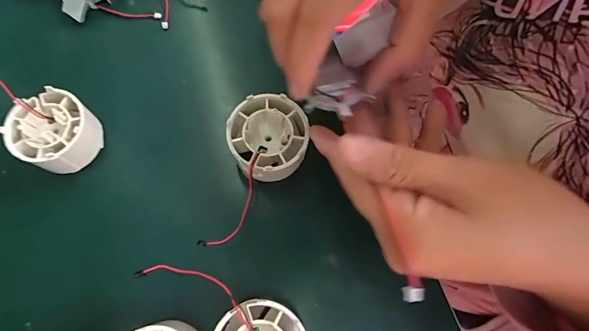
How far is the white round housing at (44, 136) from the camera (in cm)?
24.7
